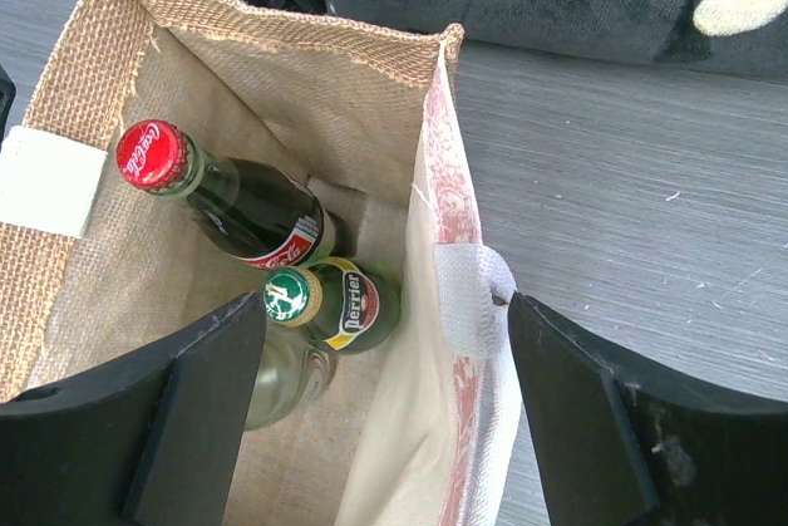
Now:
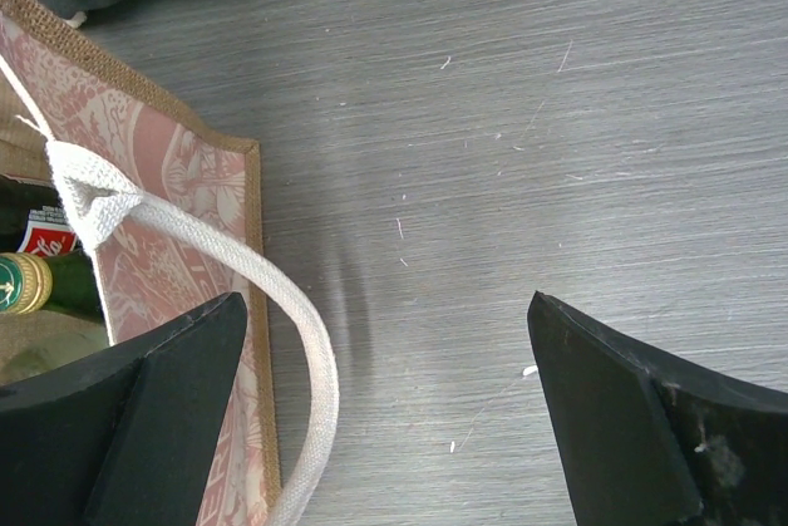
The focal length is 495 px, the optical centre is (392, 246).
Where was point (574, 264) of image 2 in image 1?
hidden
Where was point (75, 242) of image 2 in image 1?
[311, 252]
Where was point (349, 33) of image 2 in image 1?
[588, 133]
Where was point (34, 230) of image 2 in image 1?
[293, 236]
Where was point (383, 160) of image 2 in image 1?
[579, 263]
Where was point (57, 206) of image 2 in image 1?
[311, 216]
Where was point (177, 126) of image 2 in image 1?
hidden
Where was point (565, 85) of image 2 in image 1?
[787, 263]
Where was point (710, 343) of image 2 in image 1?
out of view
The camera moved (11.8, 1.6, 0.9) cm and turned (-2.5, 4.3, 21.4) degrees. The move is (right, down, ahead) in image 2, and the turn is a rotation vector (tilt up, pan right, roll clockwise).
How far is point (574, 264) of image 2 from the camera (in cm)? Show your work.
Same point in image 1: hidden, so can't triangulate
Estimated depth ≈ 37.0 cm
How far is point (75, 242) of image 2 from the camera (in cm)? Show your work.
Same point in image 1: (311, 252)
Lens distortion: small
With the camera's turn undone = (311, 252) rotated by (2.5, -4.3, -21.4) degrees = (277, 267)
Shift in x = 277 − 75 = 202 px
Pixels from centre = 277 − 392 = -115 px
Depth = (focal length × move right − pixels from centre × move ahead) / shift = (495 × 11.8 − (-115) × 0.9) / 202 = (5841 − (-103.5)) / 202 = 5944.5 / 202 = 29.4 cm
